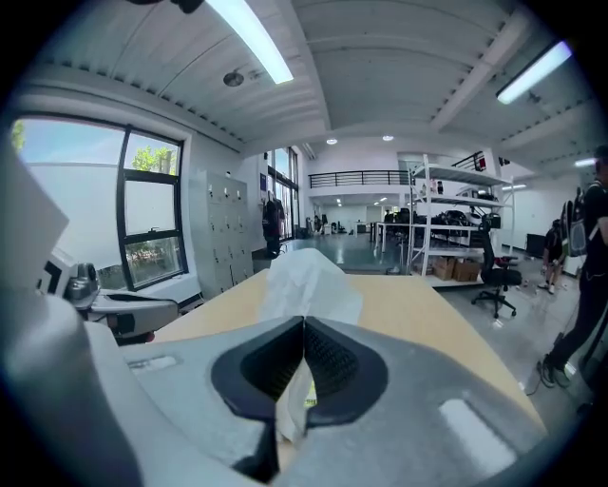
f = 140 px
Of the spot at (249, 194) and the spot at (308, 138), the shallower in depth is the spot at (308, 138).
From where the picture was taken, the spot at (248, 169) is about 2.94m away.
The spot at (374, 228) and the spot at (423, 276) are 3.21m apart.
